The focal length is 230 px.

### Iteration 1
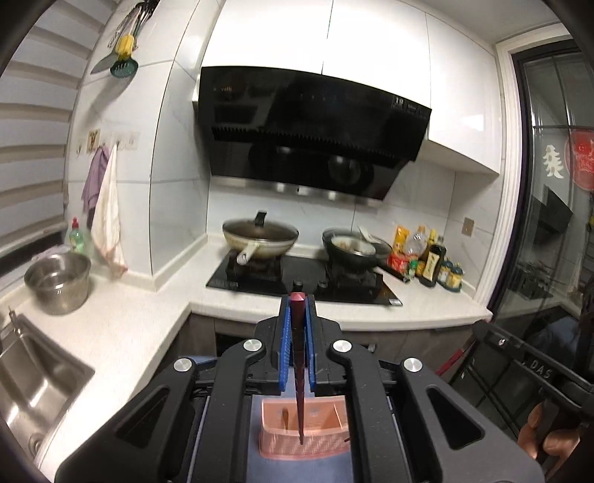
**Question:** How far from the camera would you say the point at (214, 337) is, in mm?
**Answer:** 708

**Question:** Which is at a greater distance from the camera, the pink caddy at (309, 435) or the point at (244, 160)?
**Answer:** point at (244, 160)


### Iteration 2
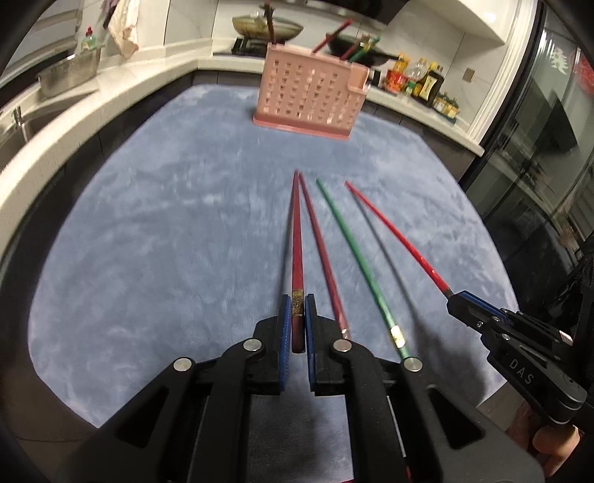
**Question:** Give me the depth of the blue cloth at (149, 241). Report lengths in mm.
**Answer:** 181

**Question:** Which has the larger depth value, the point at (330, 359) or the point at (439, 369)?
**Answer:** point at (439, 369)

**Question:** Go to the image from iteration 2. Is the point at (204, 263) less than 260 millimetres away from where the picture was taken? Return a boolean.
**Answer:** true

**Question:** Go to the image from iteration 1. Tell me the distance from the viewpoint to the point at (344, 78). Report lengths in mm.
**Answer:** 655


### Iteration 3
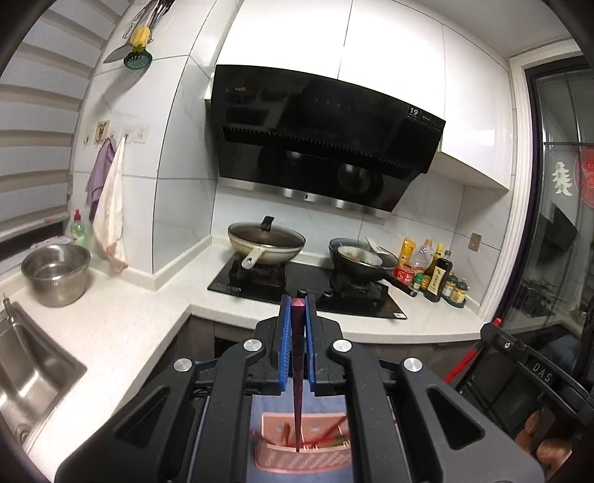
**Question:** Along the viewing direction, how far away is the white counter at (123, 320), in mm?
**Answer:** 447

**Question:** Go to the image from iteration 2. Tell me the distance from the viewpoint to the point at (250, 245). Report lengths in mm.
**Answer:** 208

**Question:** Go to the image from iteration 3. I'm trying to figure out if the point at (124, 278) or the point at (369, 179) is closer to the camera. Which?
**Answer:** point at (124, 278)

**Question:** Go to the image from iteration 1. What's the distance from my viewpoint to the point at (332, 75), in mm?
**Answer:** 634

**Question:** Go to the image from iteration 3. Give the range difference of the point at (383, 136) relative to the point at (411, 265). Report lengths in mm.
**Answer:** -452

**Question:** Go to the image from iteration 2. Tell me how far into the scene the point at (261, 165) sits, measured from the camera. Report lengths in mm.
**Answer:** 285

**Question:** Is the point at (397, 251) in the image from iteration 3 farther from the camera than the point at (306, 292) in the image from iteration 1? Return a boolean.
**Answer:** true

